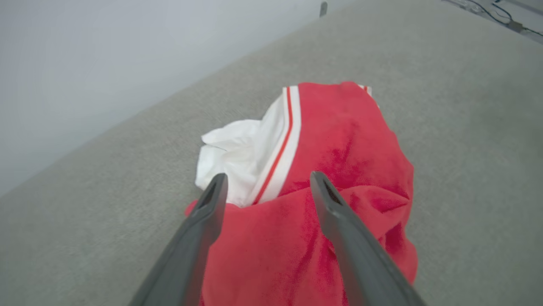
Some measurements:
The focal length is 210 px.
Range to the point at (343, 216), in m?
0.073 metres

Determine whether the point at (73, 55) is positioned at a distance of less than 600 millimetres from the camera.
yes

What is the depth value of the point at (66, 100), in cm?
33.9 centimetres

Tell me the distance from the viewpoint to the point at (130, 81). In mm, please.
394 millimetres

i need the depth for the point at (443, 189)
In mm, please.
216 millimetres

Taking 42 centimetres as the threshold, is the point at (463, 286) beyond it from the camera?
no

